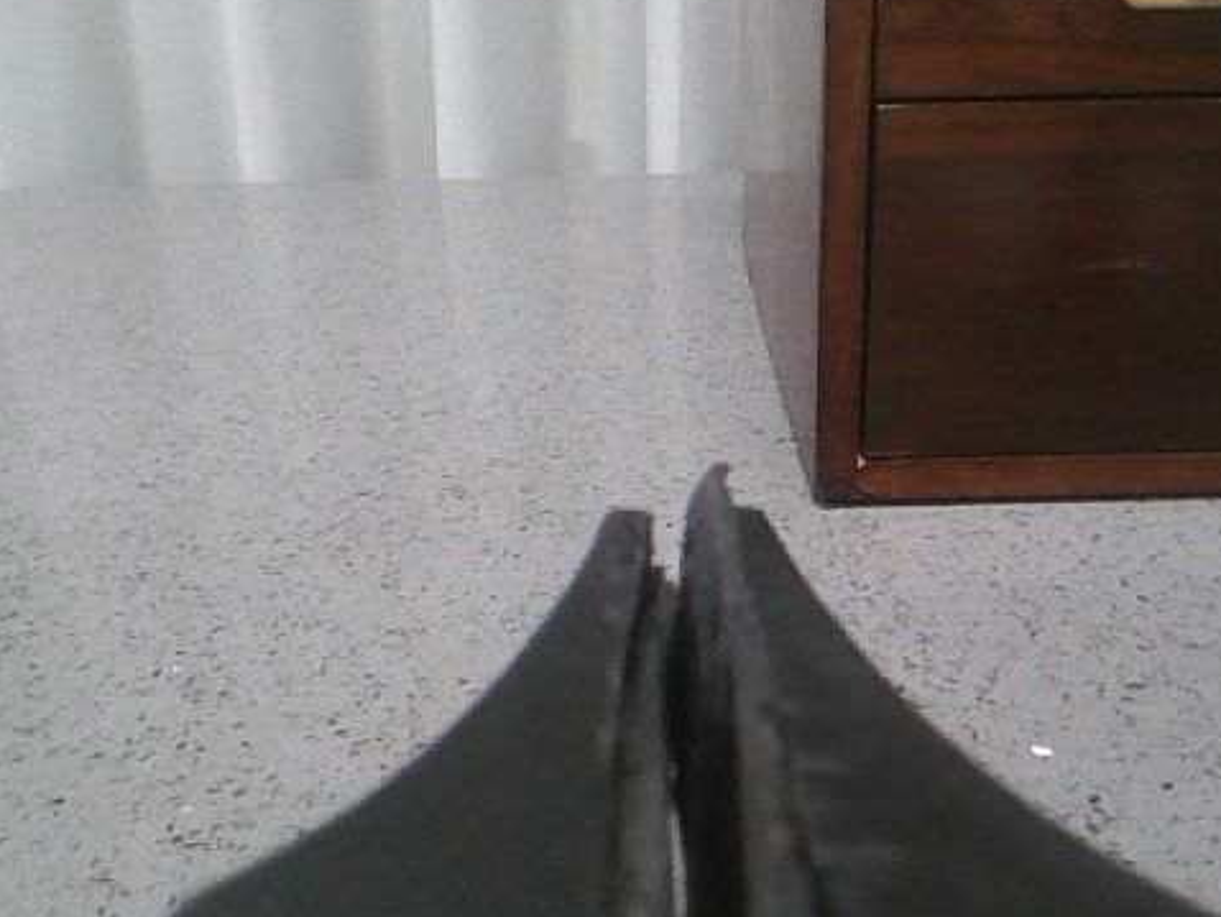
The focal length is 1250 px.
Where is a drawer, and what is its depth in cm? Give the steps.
Location: (1122, 274)
Edges: (1182, 100), (1182, 450)
Size in the image = 450 - 100 = 350 px
True size: about 9.8 cm
Distance from the camera = focal length * true size / size in the image = 1250 * 9.8 / 350 = 35.0 cm
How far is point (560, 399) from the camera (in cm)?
43.3
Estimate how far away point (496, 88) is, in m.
0.746
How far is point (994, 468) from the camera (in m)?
0.350
